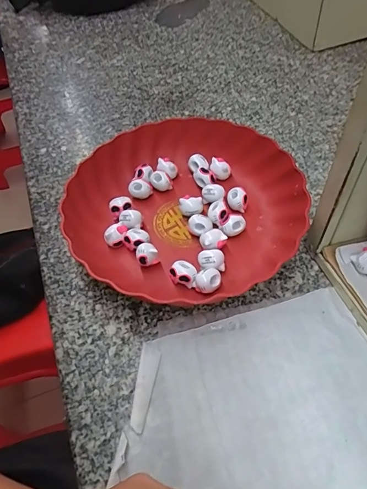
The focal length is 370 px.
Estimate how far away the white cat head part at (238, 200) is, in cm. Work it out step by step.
Edges: (237, 186), (237, 211)
Actual size ≈ 2.7 cm
Apparent size = 211 - 186 = 25 px
Depth = focal length * actual size / apparent size = 370 * 2.7 / 25 = 40.0 cm
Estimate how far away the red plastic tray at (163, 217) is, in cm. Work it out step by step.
Edges: (59, 211), (309, 211)
Actual size ≈ 26.7 cm
Apparent size = 309 - 59 = 250 px
Depth = focal length * actual size / apparent size = 370 * 26.7 / 250 = 39.5 cm
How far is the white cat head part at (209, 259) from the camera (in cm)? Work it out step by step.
Edges: (197, 260), (224, 260)
Actual size ≈ 2.6 cm
Apparent size = 224 - 197 = 27 px
Depth = focal length * actual size / apparent size = 370 * 2.6 / 27 = 35.6 cm
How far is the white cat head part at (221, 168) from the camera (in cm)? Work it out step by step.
Edges: (220, 157), (220, 180)
Actual size ≈ 2.7 cm
Apparent size = 180 - 157 = 23 px
Depth = focal length * actual size / apparent size = 370 * 2.7 / 23 = 43.4 cm
